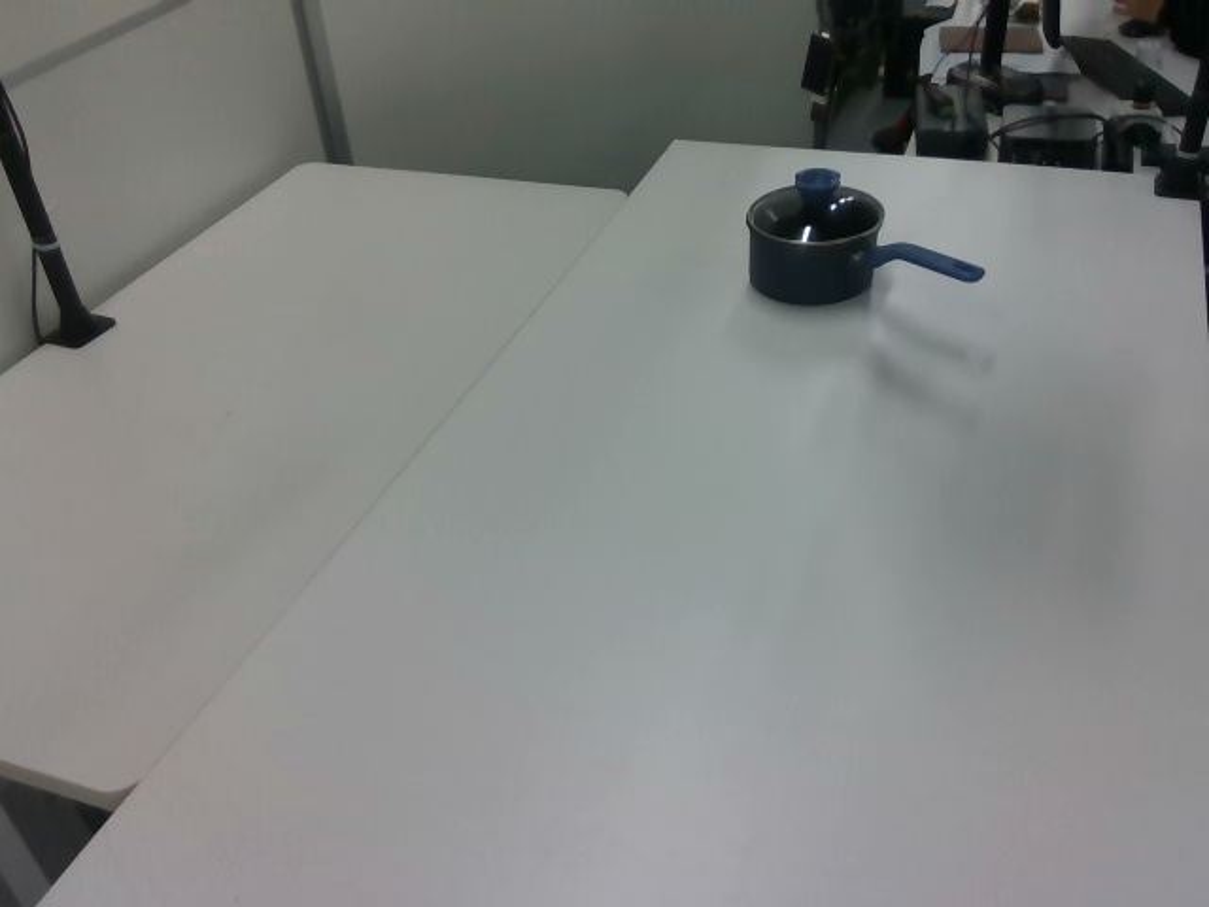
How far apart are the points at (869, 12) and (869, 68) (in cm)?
12.6
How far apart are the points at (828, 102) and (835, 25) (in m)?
0.079
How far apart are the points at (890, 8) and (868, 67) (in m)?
0.116
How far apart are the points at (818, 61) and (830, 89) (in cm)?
3.9
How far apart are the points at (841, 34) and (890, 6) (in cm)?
5.3
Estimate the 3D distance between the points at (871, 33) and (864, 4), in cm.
6.5
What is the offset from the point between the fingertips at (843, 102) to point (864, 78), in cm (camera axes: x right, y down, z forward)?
2.6, -3.2, 1.7
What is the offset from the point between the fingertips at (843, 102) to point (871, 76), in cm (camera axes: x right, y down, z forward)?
3.3, -3.2, 0.9
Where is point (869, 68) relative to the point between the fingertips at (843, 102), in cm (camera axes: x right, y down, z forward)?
3.0, -3.9, 0.5
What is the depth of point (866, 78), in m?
1.273
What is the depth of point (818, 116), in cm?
122.0
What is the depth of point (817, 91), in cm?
118.1
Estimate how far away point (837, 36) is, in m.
1.161
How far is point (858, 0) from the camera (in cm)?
113.4
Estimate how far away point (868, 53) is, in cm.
125.4
